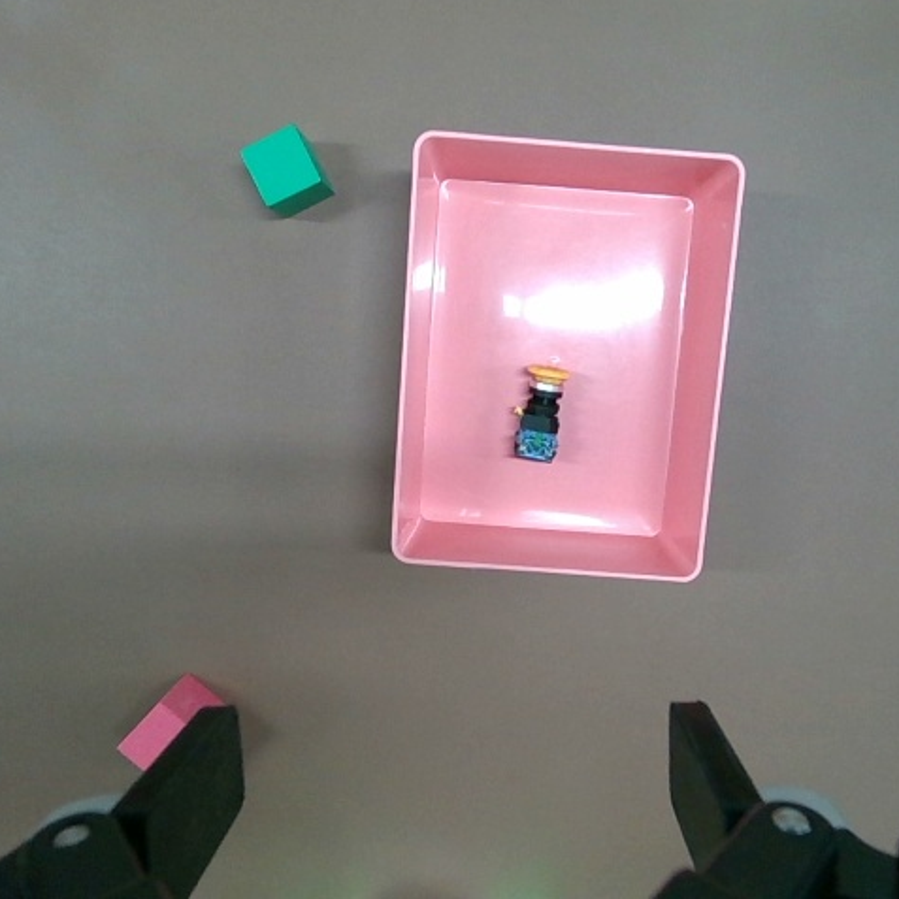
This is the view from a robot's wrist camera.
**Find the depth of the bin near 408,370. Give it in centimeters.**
56.7 cm.

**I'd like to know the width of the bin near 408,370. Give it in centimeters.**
24.8 cm.

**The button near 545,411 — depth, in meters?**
0.620 m.

